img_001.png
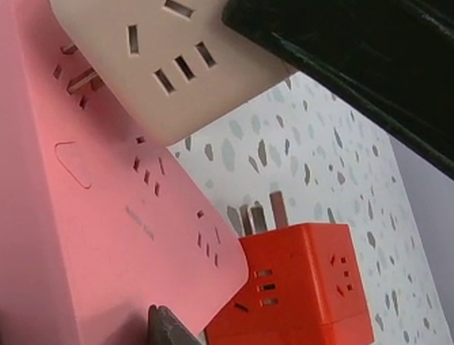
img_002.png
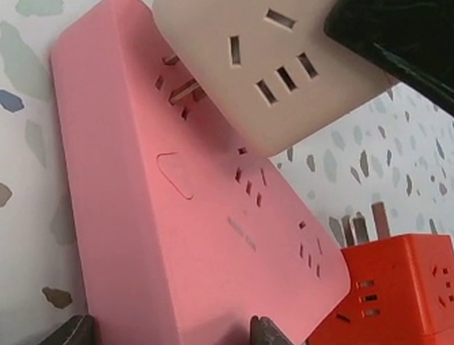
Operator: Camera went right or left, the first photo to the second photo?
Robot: left
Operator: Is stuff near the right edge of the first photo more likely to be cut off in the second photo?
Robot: yes
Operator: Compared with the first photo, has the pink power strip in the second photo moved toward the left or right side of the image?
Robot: right
